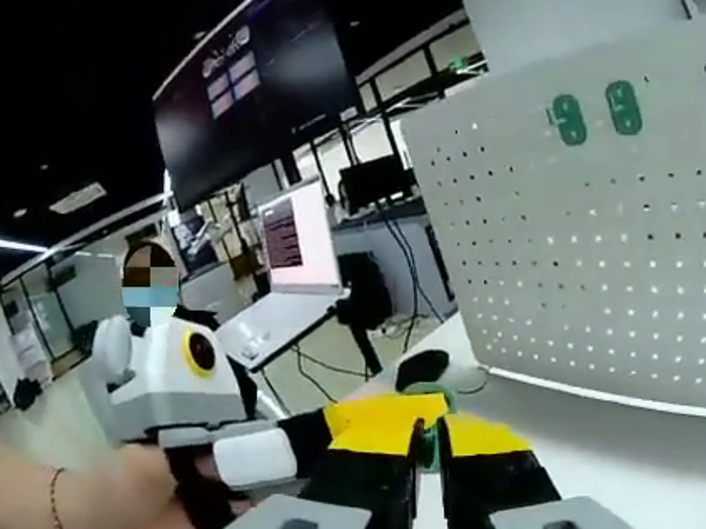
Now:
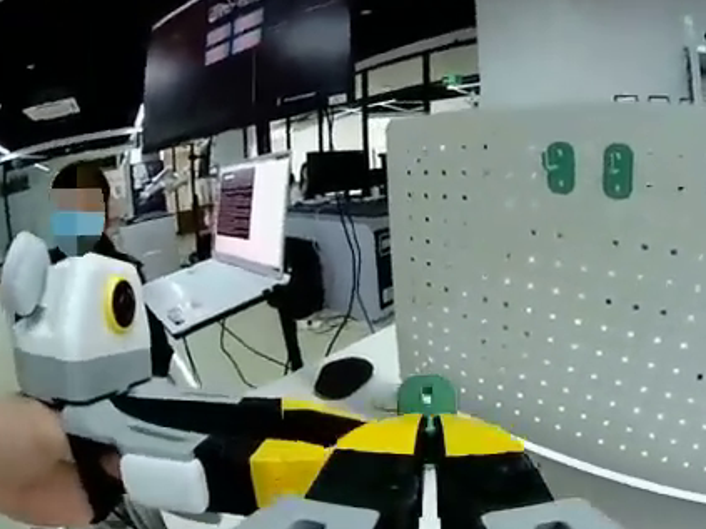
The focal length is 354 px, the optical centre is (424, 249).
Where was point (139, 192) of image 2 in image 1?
[186, 250]
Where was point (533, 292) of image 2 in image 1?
[577, 246]
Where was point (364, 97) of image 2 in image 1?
[379, 104]
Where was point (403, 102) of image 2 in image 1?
[418, 98]
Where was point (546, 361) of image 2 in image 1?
[607, 310]
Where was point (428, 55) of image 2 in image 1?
[427, 47]
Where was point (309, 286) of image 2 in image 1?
[373, 295]
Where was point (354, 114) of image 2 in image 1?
[375, 122]
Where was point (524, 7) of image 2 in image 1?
out of view
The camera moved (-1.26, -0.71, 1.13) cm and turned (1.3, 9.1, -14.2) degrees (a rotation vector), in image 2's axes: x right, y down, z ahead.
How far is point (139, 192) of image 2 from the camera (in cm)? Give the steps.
In image 1: (186, 250)
Lens distortion: too large to triangulate
Depth ≈ 360.1 cm
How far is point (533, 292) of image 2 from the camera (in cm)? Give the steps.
In image 1: (577, 246)
Lens distortion: too large to triangulate
Depth ≈ 32.5 cm
